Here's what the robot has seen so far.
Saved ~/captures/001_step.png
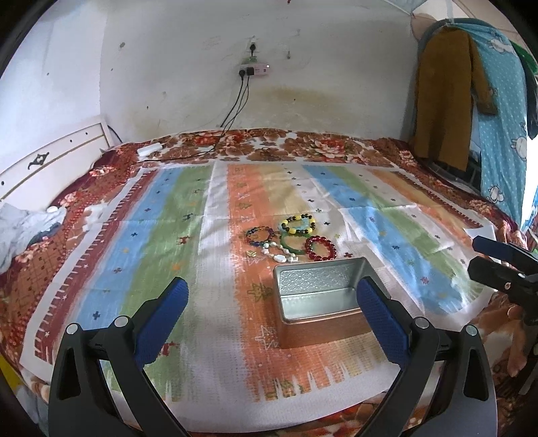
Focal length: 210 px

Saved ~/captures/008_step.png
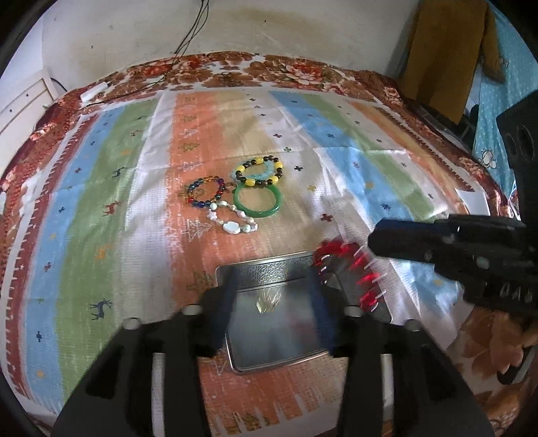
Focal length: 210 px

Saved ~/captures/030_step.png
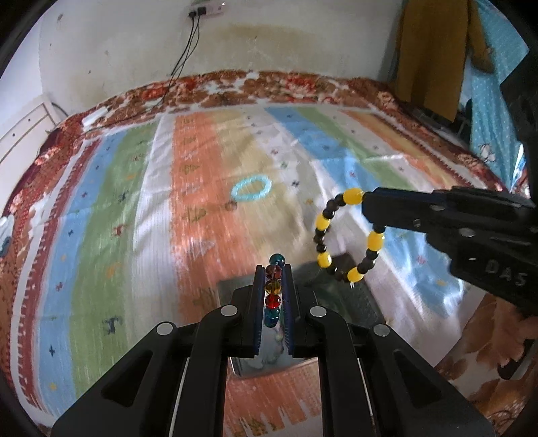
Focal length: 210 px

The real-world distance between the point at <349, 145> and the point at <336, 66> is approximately 826 mm.
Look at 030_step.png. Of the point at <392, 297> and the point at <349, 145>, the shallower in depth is the point at <392, 297>.
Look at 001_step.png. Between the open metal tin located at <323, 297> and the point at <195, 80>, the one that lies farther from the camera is the point at <195, 80>.
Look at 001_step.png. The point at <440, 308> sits 259 mm from the camera.
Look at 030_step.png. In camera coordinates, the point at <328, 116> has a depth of 695 mm.
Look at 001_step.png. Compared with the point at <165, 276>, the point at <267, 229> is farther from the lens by 148 mm.
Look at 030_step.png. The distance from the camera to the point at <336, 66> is 926 mm.
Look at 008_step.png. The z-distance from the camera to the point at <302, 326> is 204 mm.
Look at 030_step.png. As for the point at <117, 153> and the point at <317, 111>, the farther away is the point at <317, 111>.
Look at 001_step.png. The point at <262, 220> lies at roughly 500 mm from the camera.
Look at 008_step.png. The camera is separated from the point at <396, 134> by 626 mm.
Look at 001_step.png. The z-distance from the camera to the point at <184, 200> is 557 mm.
